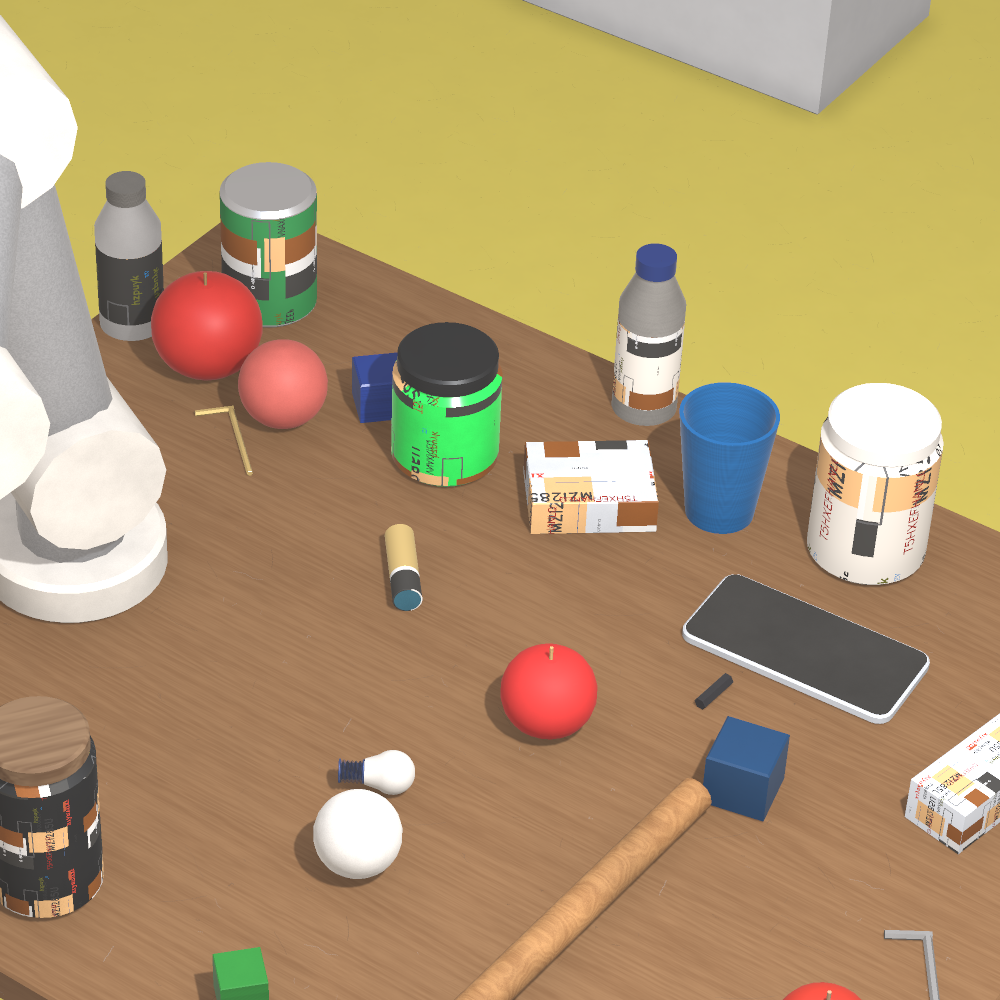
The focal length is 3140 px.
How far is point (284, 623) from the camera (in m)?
2.188
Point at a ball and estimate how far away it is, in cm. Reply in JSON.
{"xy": [357, 834], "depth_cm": 197.1}
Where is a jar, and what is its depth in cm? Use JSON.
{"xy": [48, 808], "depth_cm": 190.4}
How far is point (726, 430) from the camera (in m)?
2.283
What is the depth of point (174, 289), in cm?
235.8
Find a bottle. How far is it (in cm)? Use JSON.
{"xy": [649, 340], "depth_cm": 231.6}
